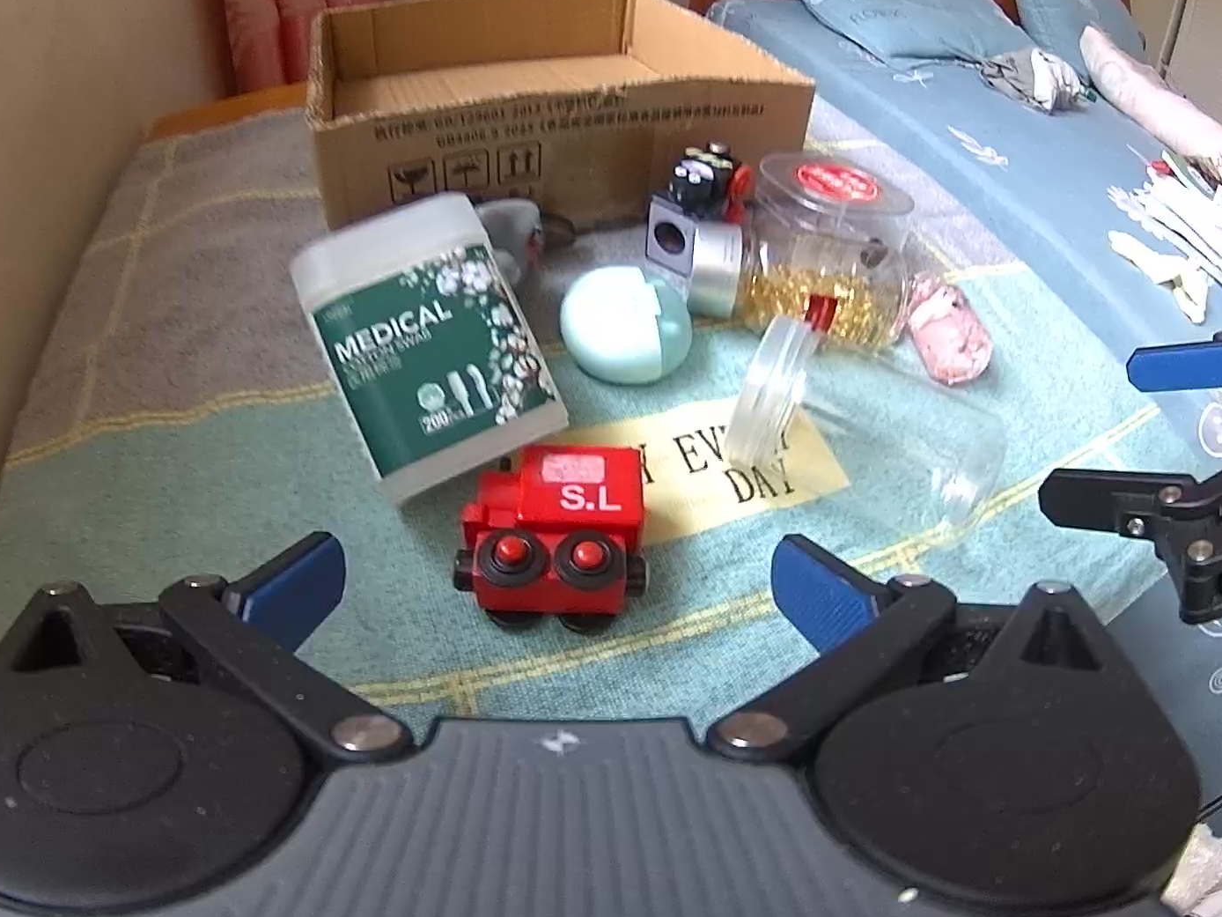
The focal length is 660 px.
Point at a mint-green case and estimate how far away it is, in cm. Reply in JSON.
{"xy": [624, 323], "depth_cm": 24.4}
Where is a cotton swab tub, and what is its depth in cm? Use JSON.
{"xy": [426, 335], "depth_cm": 18.8}
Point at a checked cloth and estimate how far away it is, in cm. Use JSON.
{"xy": [153, 357], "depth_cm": 25.1}
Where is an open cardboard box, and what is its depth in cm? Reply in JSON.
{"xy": [558, 101], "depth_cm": 26.4}
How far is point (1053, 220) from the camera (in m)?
0.603
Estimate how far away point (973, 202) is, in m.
0.683
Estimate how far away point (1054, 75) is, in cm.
87.9
